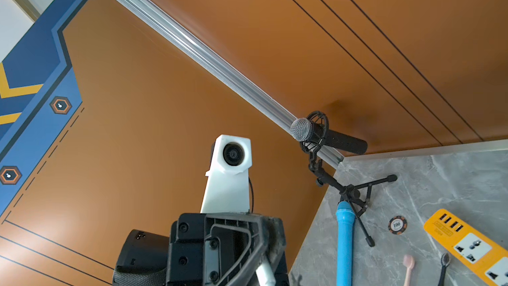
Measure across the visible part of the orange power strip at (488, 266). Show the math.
Real size ~ 5.0 cm
Opposite edges: (480, 278), (503, 248)
Size in pixels = sqrt((503 - 480)**2 + (278 - 248)**2) = 38 px
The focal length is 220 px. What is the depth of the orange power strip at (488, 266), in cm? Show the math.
Distance = focal length * real size / size in pixels = 220 * 5.0 / 38 = 28.9 cm
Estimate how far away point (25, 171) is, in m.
0.555
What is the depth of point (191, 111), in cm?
68.7
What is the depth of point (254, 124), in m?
0.753
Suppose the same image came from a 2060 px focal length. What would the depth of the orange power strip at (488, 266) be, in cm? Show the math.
Distance = focal length * real size / size in pixels = 2060 * 5.0 / 38 = 271.1 cm
